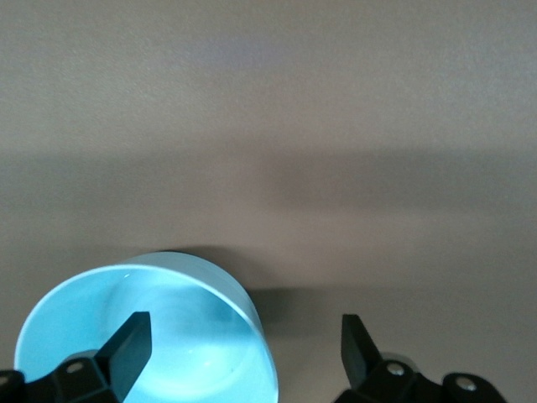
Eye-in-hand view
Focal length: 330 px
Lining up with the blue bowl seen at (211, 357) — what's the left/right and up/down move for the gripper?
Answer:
Left 0.024 m and down 0.035 m.
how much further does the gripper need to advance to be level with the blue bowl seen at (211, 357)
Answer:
0.025 m.
